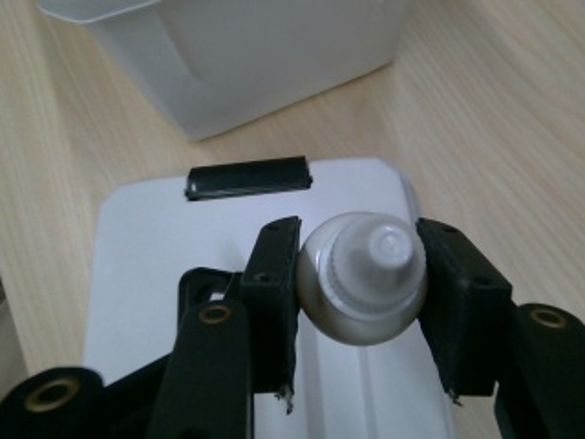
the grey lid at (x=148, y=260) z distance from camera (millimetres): 213
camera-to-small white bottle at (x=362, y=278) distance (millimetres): 77
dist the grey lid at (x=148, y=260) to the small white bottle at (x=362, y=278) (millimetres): 163
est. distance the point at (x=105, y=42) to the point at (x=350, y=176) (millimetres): 129
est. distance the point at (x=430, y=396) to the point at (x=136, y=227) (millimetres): 172
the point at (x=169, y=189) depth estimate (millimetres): 225
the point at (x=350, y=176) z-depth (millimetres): 218
